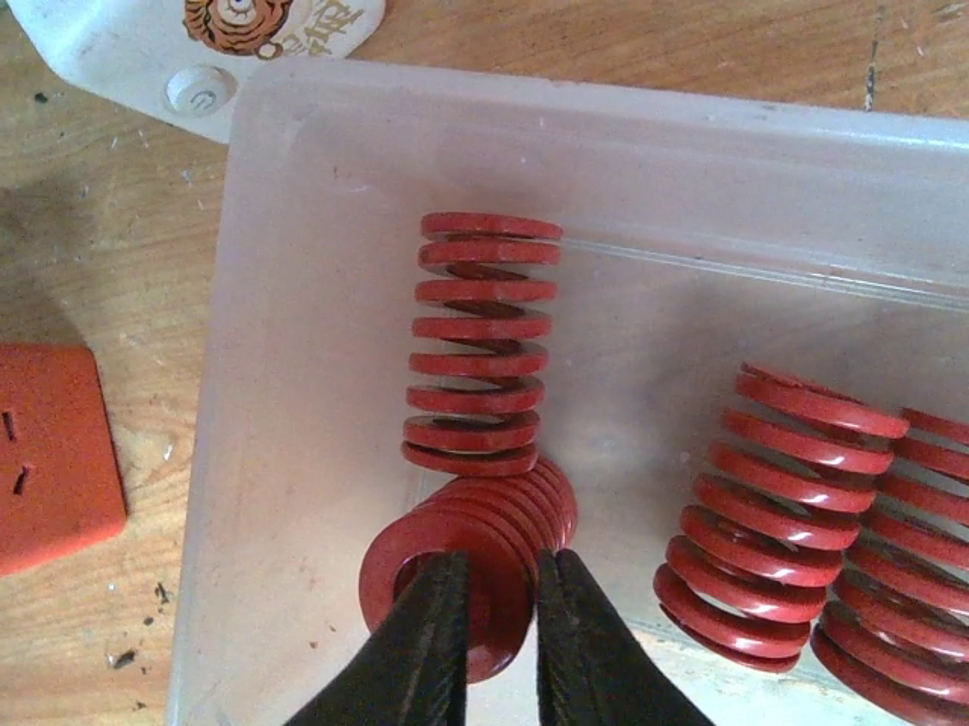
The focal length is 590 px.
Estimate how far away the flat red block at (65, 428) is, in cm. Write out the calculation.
Actual size ≈ 5.9 cm
Endpoints: (65, 345), (65, 555)
Size in the image = 555 - 345 = 210 px
Distance from the camera = focal length × actual size / size in the image = 590 × 5.9 / 210 = 16.6 cm
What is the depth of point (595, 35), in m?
0.13
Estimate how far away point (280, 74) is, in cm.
7.6
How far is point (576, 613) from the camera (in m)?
0.07
